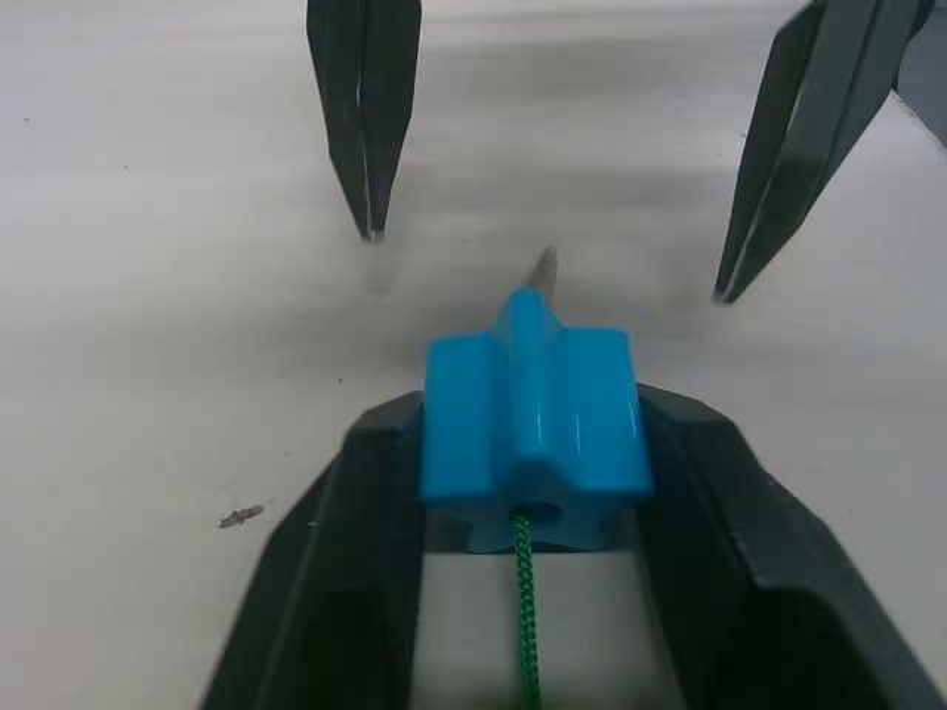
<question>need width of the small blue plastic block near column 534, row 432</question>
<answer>3.0 centimeters</answer>
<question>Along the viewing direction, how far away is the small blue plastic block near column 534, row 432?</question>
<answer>7.2 centimeters</answer>
